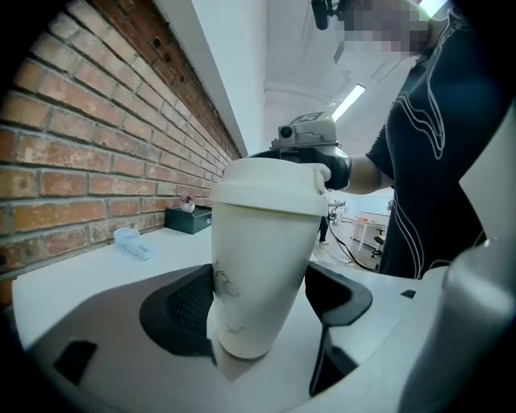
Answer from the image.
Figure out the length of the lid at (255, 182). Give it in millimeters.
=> Around 58 mm long.
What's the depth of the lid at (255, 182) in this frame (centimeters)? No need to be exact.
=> Maybe 6 cm.
